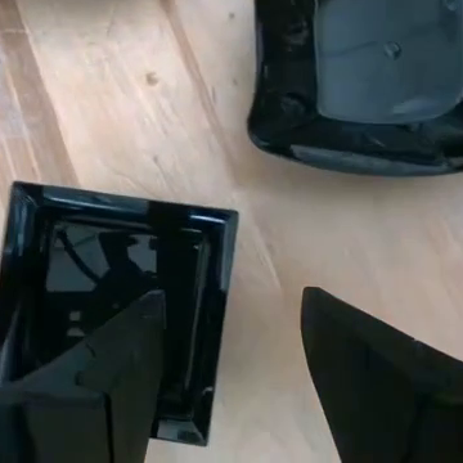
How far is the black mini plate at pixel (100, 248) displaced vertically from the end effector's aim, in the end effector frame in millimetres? 9 mm up
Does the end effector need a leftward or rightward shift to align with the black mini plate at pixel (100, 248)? left
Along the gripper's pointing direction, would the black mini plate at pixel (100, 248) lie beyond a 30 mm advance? no
